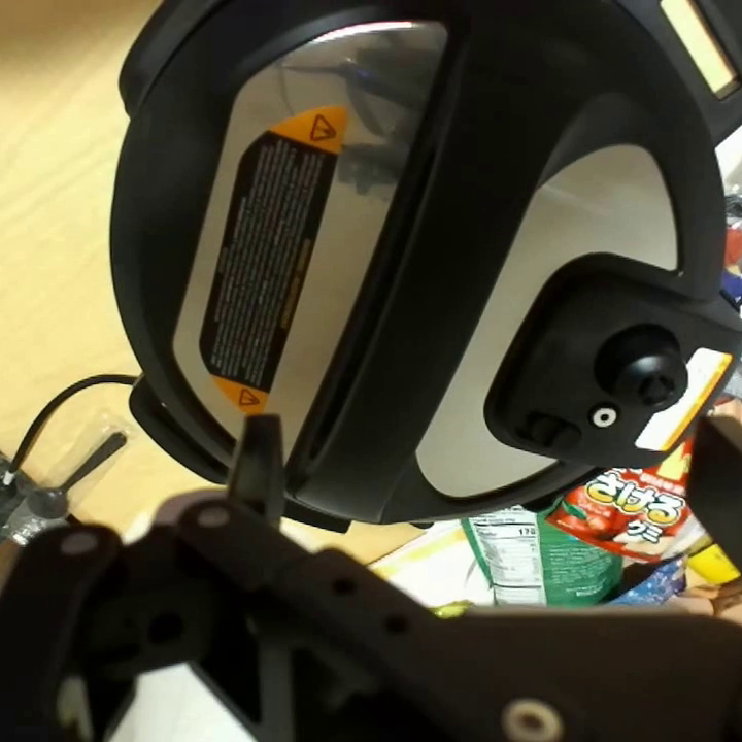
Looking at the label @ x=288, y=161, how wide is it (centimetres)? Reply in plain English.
From the image, the width of the label @ x=288, y=161 is estimated at 3.5 cm.
